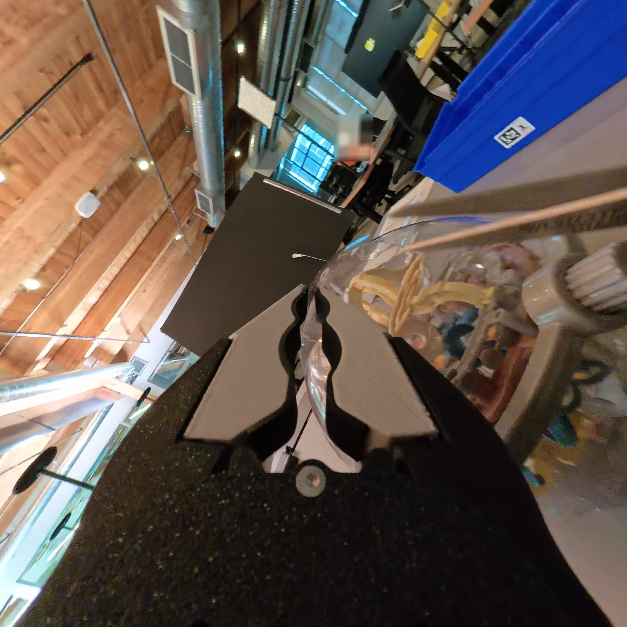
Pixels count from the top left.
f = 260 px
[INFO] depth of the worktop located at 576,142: 323mm
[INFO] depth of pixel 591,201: 132mm
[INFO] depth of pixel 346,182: 2607mm
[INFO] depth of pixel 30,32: 1800mm
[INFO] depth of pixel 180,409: 70mm
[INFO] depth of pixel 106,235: 3943mm
